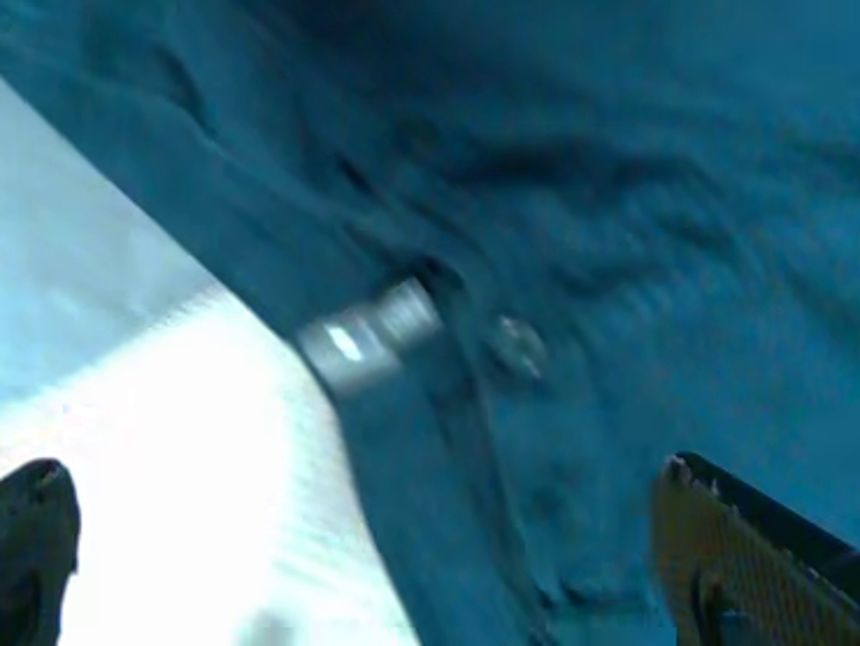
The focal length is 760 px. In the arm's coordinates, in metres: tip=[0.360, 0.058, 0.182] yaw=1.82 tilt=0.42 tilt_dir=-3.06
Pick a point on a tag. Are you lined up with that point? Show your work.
Tag: pixel (373, 333)
Spot straight below the gripper: (322, 297)
Gap right in the image ~ 0.019 m
Gap up in the image ~ -0.014 m
Image right, in the arm's axes = (cos(yaw), sin(yaw)) = (cos(1.82), sin(1.82)) = (-0.247, 0.969)
Image up, in the arm's axes = (-sin(yaw), cos(yaw)) = (-0.969, -0.247)
Move = gap right * image right + gap up * image up = 0.019 * (-0.247, 0.969) + (-0.014) * (-0.969, -0.247) = (0.009, 0.022) m
New position = tip + move = (0.360, 0.058) + (0.009, 0.022) = (0.369, 0.080) m
Length of the move = sqrt(0.009**2 + 0.022**2) = 0.024 m
Lined up (within 0.02 m)? 0.024 >= 0.02, so no
